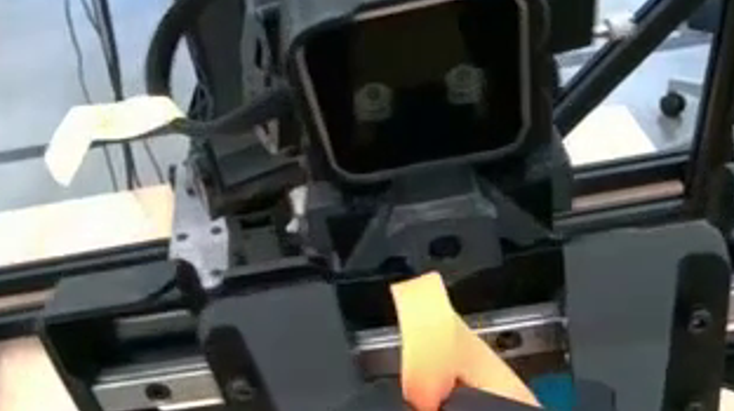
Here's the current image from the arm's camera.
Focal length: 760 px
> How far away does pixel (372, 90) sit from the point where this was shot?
6.1 inches or so.
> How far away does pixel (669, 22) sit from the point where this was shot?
20.4 inches or so.
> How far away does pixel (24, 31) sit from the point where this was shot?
125.7 inches or so.
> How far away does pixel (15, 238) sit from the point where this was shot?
27.7 inches or so.
